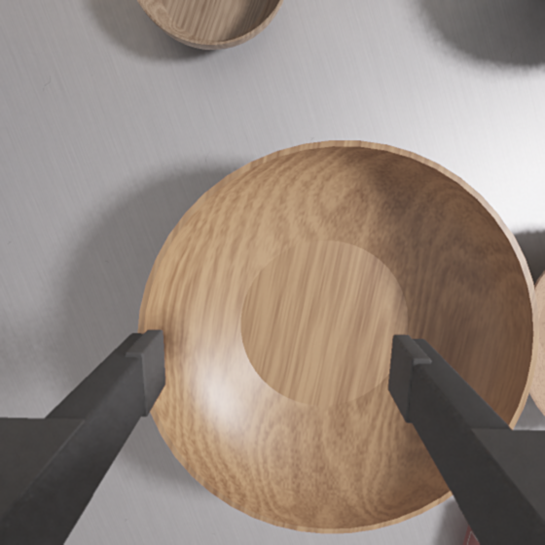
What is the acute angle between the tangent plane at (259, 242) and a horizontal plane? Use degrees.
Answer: 27 degrees
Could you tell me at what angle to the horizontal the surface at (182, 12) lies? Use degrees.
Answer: 0 degrees
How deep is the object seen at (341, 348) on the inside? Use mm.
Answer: 54 mm
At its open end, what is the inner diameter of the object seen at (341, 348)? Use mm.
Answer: 226 mm
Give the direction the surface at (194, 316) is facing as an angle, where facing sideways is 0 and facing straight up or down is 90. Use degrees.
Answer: 53 degrees
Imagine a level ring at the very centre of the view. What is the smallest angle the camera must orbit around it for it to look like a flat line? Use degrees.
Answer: 84 degrees
